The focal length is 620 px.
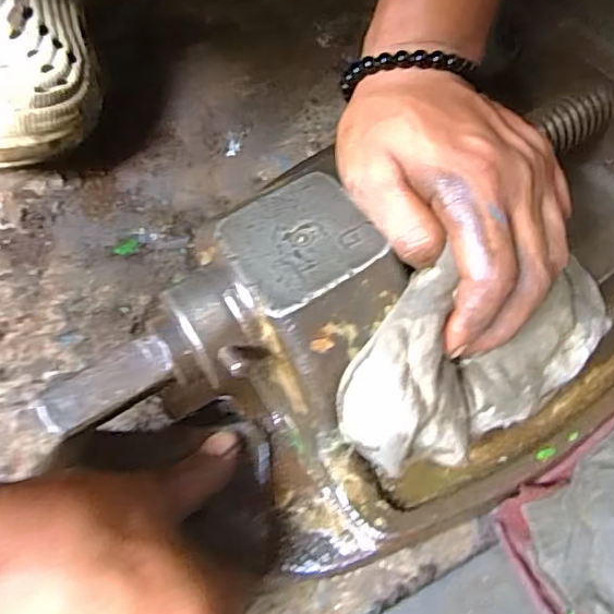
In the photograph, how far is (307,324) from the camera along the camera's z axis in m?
0.234

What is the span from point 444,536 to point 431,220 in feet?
0.545

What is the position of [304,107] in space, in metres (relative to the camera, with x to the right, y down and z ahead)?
(0.002, -0.160, 0.481)

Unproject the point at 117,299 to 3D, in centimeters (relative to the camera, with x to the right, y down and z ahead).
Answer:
(-10.7, -0.8, 39.9)

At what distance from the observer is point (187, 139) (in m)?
0.468

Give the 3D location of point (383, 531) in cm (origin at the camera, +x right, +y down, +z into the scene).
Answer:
(3.7, 9.7, 28.5)

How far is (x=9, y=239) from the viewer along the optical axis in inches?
16.75

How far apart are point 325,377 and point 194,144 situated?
28.2 centimetres

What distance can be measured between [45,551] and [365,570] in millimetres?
147

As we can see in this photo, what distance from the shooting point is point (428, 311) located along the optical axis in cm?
22.8

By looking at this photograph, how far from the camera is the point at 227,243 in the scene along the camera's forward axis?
0.248m

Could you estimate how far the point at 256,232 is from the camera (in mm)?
249

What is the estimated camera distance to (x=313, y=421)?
0.261 m

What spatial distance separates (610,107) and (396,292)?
0.572ft

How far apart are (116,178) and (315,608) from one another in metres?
0.302

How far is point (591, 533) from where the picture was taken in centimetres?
28.5

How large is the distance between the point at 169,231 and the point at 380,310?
221 mm

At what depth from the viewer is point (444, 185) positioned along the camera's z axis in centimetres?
22.4
